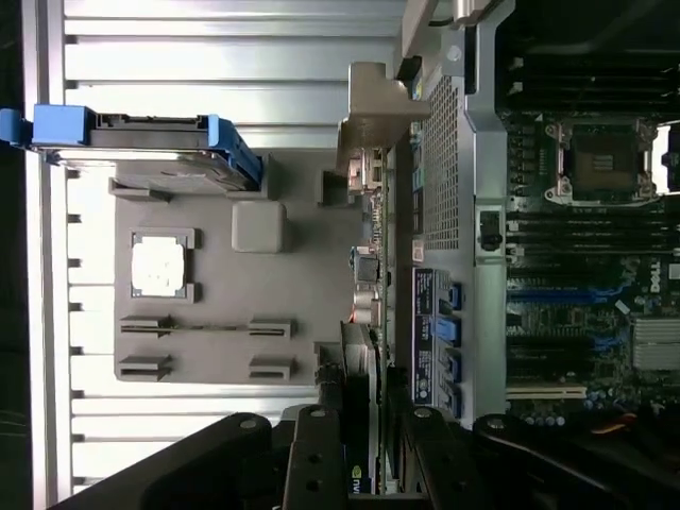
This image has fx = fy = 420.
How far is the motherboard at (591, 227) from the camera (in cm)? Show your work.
True size ~ 25.7 cm
Opposite edges: (589, 115), (596, 410)
Size in pixels = sqrt((596 - 589)**2 + (410 - 115)**2) = 295 px
Depth = focal length * true size / size in pixels = 420 * 25.7 / 295 = 36.6 cm
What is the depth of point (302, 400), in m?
0.380
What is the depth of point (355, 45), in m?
0.375
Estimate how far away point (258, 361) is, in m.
0.366
